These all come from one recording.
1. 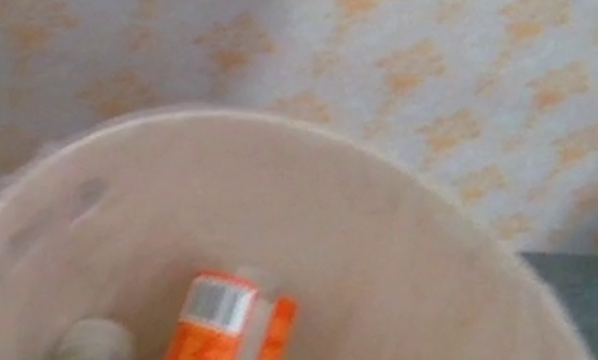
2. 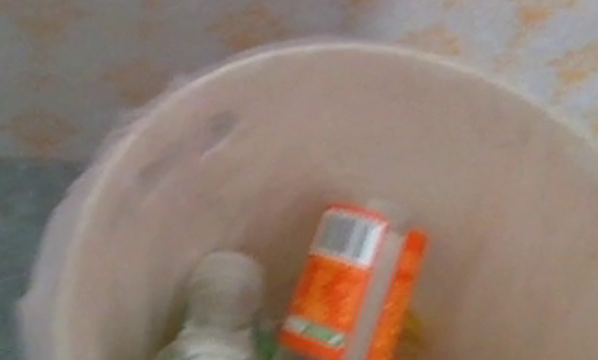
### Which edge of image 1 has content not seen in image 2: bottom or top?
top

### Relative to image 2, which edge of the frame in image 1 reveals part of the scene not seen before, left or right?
right

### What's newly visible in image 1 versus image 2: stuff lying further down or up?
up

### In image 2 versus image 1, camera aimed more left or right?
left

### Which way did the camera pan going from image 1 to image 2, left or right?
left

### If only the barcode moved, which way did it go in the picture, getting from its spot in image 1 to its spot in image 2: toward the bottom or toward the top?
toward the top

